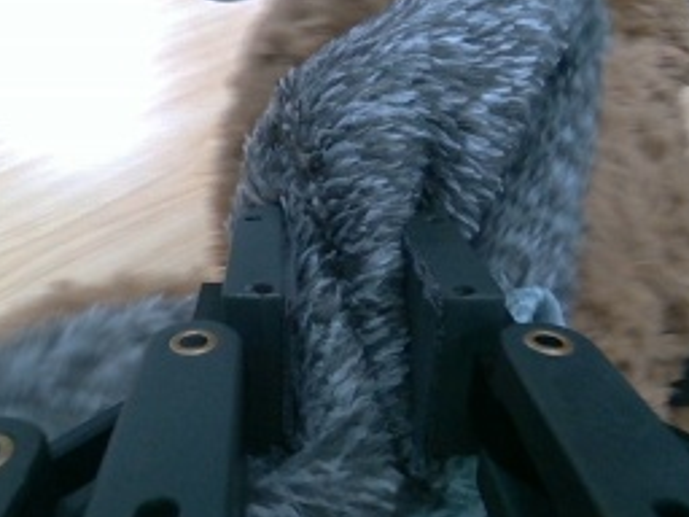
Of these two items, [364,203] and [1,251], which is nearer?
[364,203]

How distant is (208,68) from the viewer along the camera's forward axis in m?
0.32

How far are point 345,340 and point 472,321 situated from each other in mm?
23

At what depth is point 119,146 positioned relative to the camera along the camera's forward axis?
0.28m

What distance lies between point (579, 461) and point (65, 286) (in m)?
0.22

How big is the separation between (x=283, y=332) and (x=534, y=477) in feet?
0.12

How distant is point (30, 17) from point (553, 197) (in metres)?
0.33

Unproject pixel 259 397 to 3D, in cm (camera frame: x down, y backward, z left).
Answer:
(2.0, -8.5, 1.3)

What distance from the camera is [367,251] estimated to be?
100 mm

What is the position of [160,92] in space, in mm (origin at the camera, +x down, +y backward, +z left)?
(-87, -302, 97)

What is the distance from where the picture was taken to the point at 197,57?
323 mm

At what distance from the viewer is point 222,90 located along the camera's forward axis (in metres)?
0.31

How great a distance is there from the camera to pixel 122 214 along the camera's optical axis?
0.26m

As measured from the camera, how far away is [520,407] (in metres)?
0.07

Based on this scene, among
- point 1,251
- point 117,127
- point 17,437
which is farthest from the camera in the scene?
point 117,127

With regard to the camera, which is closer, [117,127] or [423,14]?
[423,14]

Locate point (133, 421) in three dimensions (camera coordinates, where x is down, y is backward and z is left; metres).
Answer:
(0.017, -0.061, 0.023)

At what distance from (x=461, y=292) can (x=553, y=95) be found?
0.180ft

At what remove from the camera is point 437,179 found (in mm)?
108

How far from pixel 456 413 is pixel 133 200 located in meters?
0.21

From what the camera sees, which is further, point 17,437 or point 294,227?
point 294,227

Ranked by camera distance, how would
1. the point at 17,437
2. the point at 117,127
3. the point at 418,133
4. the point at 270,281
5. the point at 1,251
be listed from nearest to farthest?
1. the point at 17,437
2. the point at 270,281
3. the point at 418,133
4. the point at 1,251
5. the point at 117,127

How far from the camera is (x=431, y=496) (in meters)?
0.10
